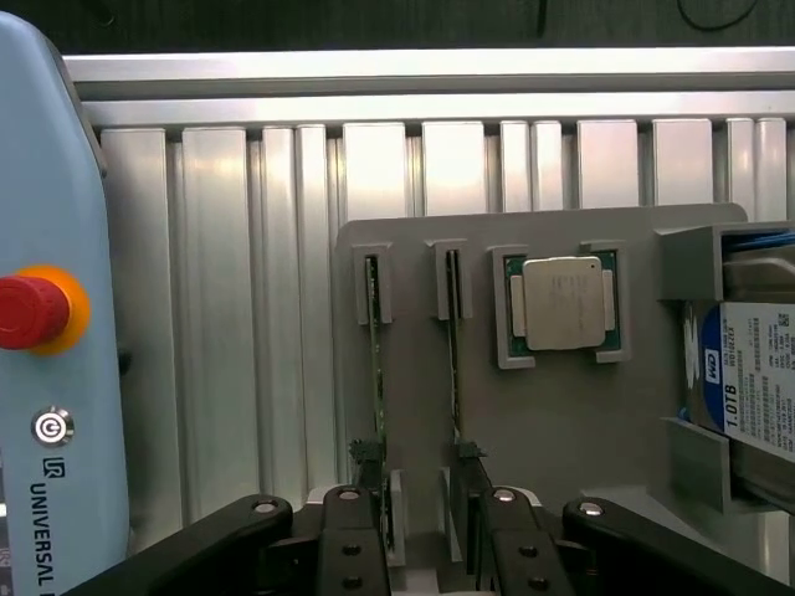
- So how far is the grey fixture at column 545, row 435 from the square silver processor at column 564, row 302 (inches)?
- 3 in
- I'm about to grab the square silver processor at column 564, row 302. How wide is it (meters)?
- 0.04 m
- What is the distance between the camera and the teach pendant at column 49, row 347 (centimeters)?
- 20 cm
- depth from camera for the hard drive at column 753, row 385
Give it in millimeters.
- 197 mm
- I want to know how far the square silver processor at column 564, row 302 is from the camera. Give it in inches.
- 9 in
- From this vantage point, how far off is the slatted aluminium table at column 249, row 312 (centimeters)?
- 25 cm
